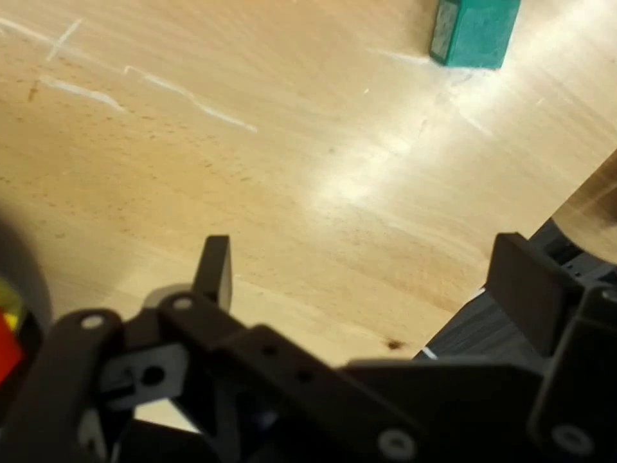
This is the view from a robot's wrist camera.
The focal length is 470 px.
I'd like the distance from the camera to point (x=434, y=95). Roughly is fine. 282 mm.
Tell me the distance from the viewpoint to point (x=480, y=61). Roughly is fine. 247 mm.
Could you tell me how far apart point (x=56, y=105) and point (x=434, y=95) really are? Roughly is fine. 214 mm.
Range to point (x=88, y=199)? Roughly is fine. 277 mm.
camera to point (x=193, y=148) distance pls
Roughly is fine. 274 mm.
I want to know how far point (x=36, y=249) is from the camera. Roughly is fine. 287 mm.
In this photo, does point (x=129, y=177) lie less than 370 mm from the point the shot was taken from? Yep.
Straight-line distance, point (x=480, y=61) to point (x=129, y=177)? Roughly is fine. 204 mm.
